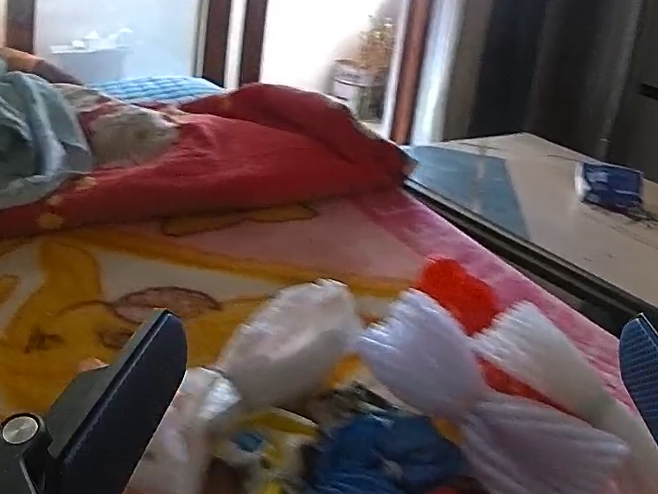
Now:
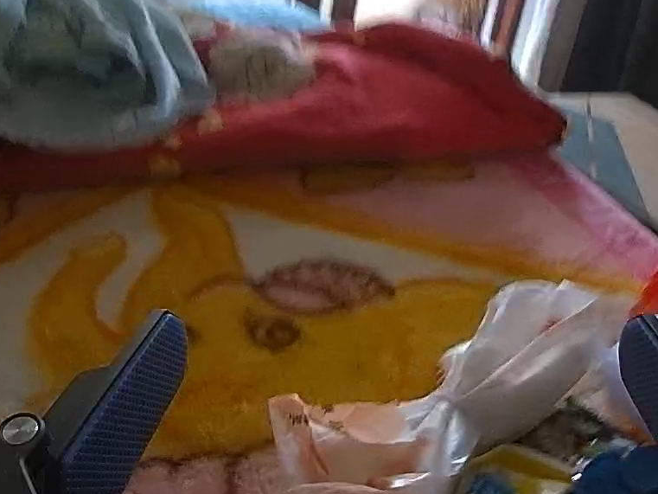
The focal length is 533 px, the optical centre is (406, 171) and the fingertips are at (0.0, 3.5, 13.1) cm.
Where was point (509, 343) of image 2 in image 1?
[278, 329]
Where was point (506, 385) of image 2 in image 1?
[267, 359]
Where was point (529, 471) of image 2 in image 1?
[286, 428]
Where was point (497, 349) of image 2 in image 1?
[267, 333]
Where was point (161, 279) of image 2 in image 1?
[40, 304]
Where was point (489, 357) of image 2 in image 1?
[258, 339]
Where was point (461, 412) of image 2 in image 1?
[227, 379]
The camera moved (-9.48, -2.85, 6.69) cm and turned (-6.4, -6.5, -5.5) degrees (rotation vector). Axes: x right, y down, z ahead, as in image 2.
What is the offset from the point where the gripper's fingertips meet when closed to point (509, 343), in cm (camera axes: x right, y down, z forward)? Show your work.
Same point in image 1: (278, 329)
Lens distortion: too large to triangulate
Estimated depth ≈ 22.9 cm
Right of the camera ≈ 4.7 cm
Down from the camera ≈ 7.8 cm
From the fingertips = (right, down, depth) − fingertips = (4.7, 7.8, 22.9) − (0.0, 3.5, 13.1) = (4.7, 4.3, 9.8) cm
Is that point where the fingertips would close? no
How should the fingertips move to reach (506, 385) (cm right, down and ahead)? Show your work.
Same point in image 1: (267, 359)
Lens distortion: too large to triangulate
Estimated depth ≈ 21.4 cm
Right of the camera ≈ 4.3 cm
Down from the camera ≈ 9.2 cm
From the fingertips = (right, down, depth) − fingertips = (4.3, 9.2, 21.4) − (0.0, 3.5, 13.1) = (4.3, 5.7, 8.3) cm
Is that point where the fingertips would close? no
